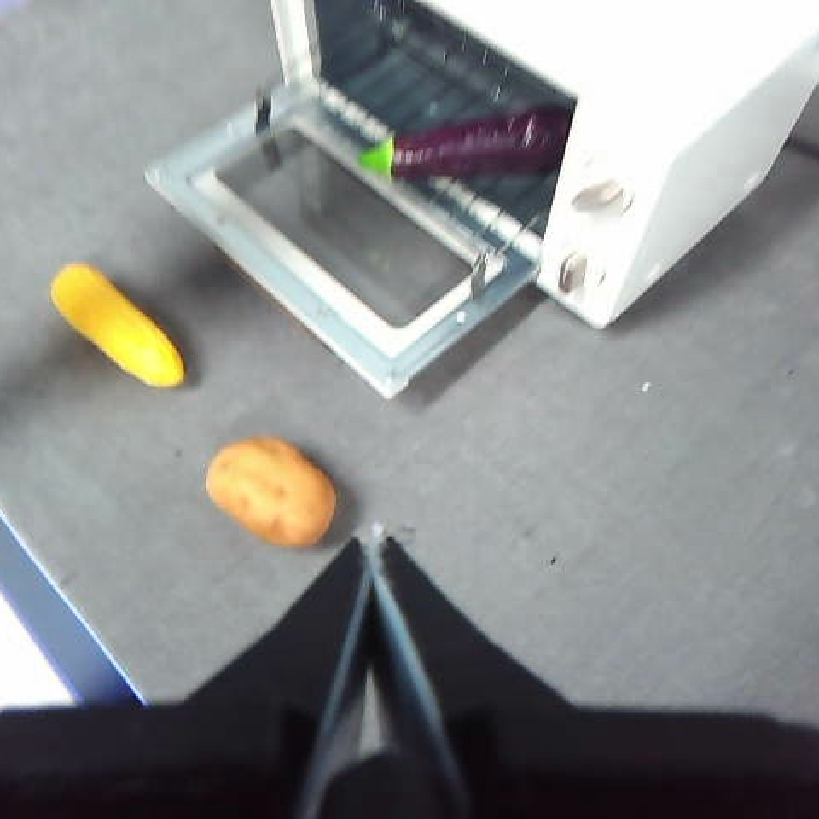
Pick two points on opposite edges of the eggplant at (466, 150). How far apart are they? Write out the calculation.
Actual span ~ 3.6 cm
Edge pixels: (462, 122), (471, 174)
Span in the image = sqrt((471 - 462)**2 + (174 - 122)**2) = 53 px
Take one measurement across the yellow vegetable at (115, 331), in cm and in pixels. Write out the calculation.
Actual span ~ 4.1 cm
Edge pixels: (99, 348), (137, 309)
Span in the image = sqrt((137 - 99)**2 + (348 - 309)**2) = 54 px
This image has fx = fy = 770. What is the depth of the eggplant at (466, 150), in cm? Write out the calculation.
Distance = focal length * actual span / span in the image = 770 * 3.6 / 53 = 52.3 cm
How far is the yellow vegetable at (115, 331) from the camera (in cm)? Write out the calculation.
Distance = focal length * actual span / span in the image = 770 * 4.1 / 54 = 58.5 cm
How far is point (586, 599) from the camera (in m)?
0.512
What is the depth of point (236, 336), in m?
0.615
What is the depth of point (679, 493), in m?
0.544
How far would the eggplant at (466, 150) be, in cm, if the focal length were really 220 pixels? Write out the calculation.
Distance = focal length * actual span / span in the image = 220 * 3.6 / 53 = 14.9 cm
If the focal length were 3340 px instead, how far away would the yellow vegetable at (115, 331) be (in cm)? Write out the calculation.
Distance = focal length * actual span / span in the image = 3340 * 4.1 / 54 = 253.6 cm
